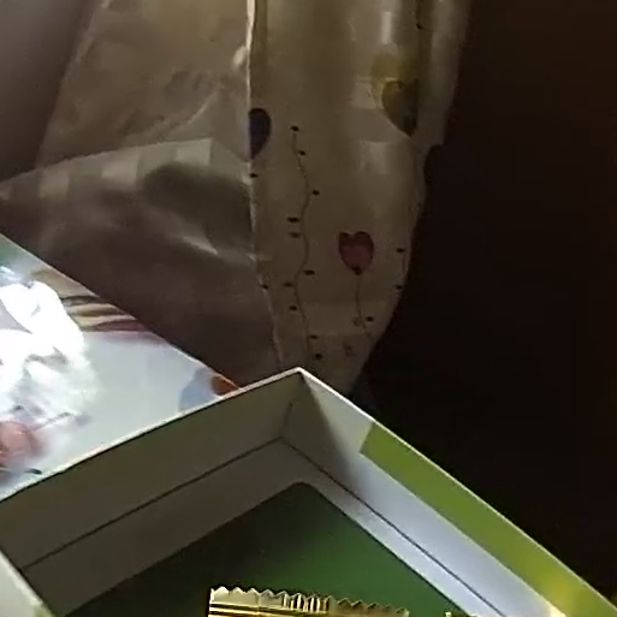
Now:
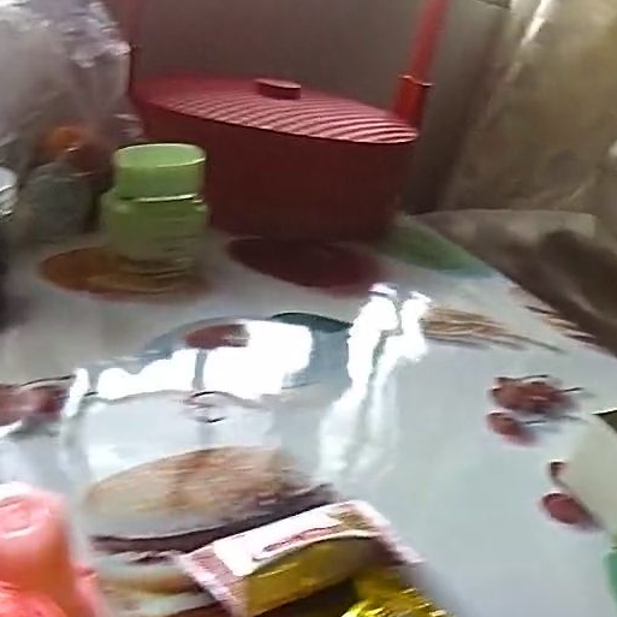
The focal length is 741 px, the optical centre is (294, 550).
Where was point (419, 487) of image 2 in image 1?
out of view
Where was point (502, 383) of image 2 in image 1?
out of view
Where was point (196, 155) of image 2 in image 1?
out of view
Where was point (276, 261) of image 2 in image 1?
out of view
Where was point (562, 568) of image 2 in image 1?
out of view
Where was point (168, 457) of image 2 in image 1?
out of view
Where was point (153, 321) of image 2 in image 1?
out of view
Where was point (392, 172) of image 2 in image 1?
out of view
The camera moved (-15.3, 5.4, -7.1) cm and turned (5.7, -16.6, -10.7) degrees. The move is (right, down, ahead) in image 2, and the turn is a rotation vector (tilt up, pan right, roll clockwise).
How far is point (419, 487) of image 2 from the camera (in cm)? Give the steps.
Same point in image 1: out of view, so can't triangulate
Depth ≈ 28.5 cm
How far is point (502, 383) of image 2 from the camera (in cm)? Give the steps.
Same point in image 1: out of view, so can't triangulate
Depth ≈ 36.1 cm
